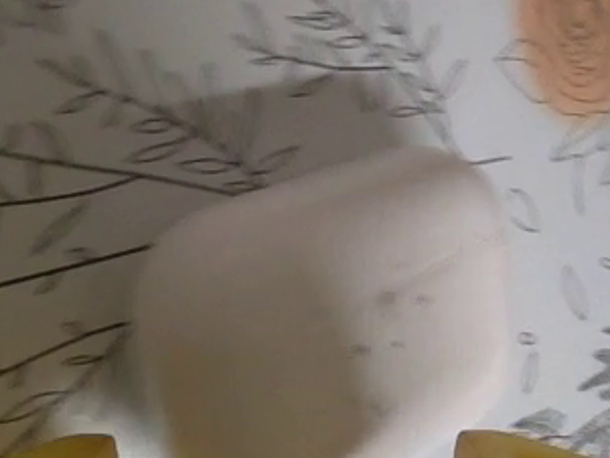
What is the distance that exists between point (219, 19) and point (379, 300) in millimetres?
44

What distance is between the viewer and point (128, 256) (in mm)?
104

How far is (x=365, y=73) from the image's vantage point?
4.94 inches

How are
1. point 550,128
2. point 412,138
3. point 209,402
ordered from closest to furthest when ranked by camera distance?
1. point 209,402
2. point 412,138
3. point 550,128

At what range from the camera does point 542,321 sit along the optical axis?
6.24 inches

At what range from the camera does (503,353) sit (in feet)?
0.397

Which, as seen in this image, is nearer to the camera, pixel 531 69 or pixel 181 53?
pixel 181 53

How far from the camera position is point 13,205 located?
0.094m

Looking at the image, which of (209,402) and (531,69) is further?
(531,69)

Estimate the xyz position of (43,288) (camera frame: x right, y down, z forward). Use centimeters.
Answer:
(-3.3, 0.7, 9.8)

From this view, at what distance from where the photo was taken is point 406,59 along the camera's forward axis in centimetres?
13.0

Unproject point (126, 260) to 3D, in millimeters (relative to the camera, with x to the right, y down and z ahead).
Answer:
(-24, 4, 104)

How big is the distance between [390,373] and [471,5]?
7.0 centimetres

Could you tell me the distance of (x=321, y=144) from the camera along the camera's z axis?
121mm

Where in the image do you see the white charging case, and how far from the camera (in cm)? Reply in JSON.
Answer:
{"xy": [317, 331], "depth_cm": 9.8}

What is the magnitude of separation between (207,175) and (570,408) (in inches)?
3.90

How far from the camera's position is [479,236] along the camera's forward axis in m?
0.114

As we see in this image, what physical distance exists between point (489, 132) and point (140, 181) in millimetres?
69
